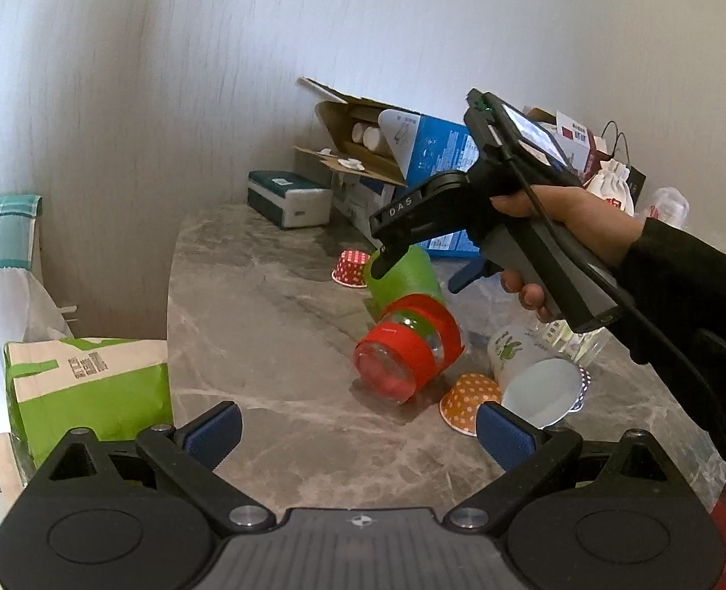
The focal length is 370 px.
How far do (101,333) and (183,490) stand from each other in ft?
2.522

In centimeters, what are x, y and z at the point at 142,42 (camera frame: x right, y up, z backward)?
(-35.7, 42.4, -42.8)

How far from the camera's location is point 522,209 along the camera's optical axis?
9.04 inches

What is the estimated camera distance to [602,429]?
285mm

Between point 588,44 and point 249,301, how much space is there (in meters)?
1.160

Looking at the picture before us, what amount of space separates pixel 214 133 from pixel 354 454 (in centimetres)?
57.3

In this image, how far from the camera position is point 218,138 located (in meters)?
0.579

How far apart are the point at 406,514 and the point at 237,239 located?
49.2 centimetres

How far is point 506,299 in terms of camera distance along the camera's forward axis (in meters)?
0.489

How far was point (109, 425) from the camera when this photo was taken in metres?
0.282

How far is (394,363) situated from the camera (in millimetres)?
256

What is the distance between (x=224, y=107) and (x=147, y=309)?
1.371 feet

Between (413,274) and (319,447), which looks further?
(413,274)

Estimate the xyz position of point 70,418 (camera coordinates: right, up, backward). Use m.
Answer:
(-0.274, -0.111, -0.256)

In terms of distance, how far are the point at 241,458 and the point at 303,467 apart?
0.039 meters

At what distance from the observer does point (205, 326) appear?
1.048 ft

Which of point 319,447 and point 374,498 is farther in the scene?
point 319,447

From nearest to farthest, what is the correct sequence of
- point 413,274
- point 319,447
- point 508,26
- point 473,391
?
point 319,447 → point 473,391 → point 413,274 → point 508,26

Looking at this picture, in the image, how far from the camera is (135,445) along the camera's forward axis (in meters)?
0.078

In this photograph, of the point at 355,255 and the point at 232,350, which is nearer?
the point at 232,350

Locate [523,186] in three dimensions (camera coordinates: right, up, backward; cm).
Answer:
(10.3, 7.1, -22.0)

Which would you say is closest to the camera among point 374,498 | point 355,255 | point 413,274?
point 374,498

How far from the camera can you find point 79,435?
0.074 meters
